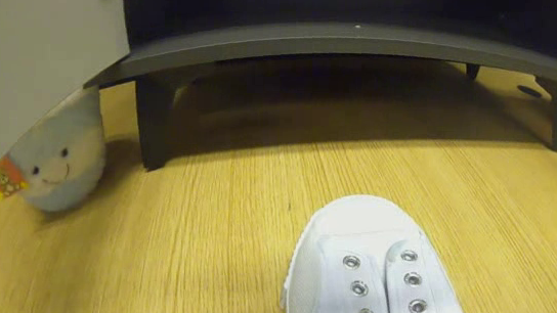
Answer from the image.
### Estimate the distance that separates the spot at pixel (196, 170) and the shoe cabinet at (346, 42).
approximately 18.4 cm

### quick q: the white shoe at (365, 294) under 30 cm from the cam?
yes

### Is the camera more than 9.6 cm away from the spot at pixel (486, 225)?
yes

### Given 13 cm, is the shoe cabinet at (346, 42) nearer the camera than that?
no

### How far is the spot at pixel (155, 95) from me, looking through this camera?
approximately 27.9 cm

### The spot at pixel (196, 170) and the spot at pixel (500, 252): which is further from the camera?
the spot at pixel (196, 170)

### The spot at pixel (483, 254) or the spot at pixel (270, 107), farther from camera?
the spot at pixel (270, 107)

